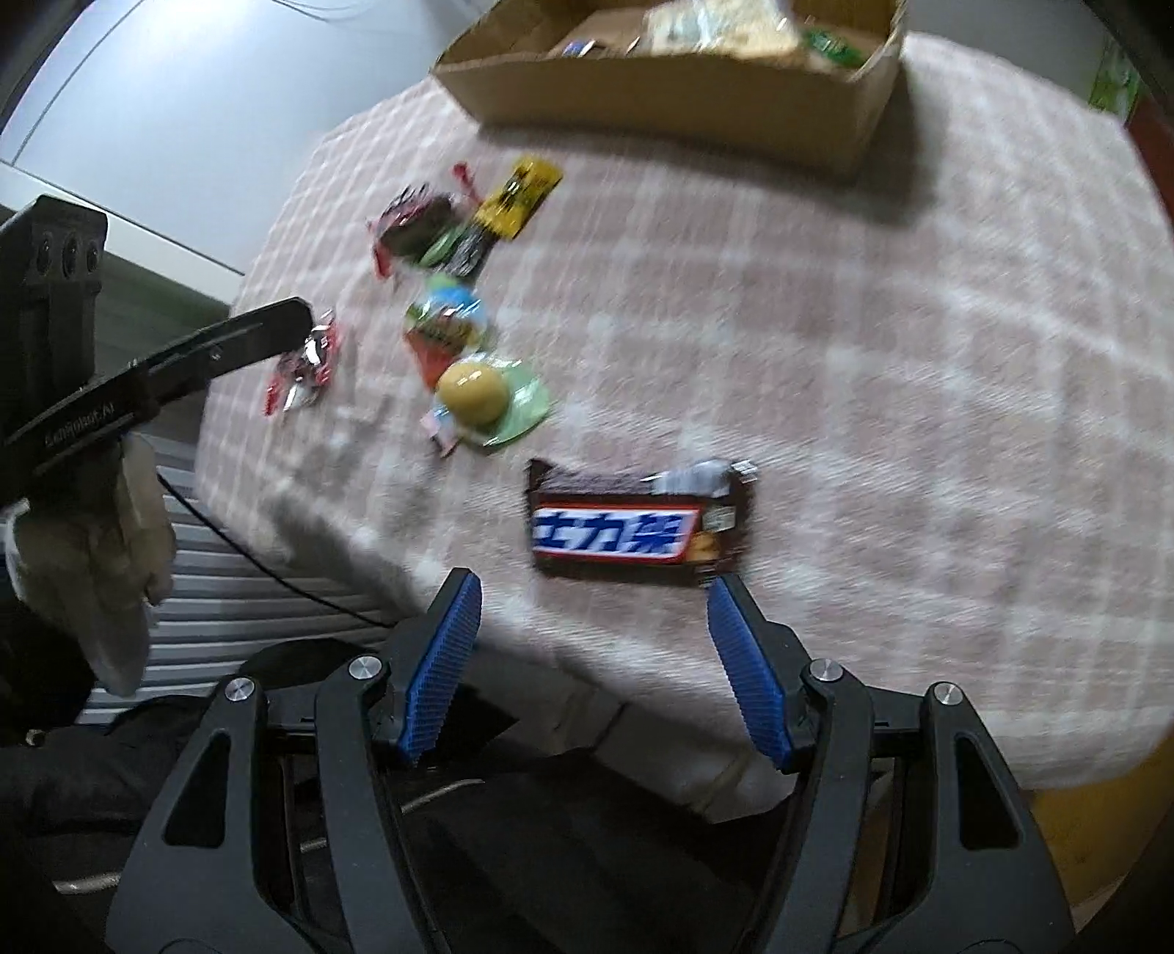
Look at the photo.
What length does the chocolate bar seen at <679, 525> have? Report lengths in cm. 7.3 cm
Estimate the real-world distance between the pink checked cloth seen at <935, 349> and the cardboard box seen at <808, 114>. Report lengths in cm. 10.1 cm
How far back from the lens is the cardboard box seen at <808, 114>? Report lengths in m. 0.119 m
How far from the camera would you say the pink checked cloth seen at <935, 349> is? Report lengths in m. 0.124 m
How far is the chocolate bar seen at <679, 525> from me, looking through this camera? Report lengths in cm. 13.6 cm
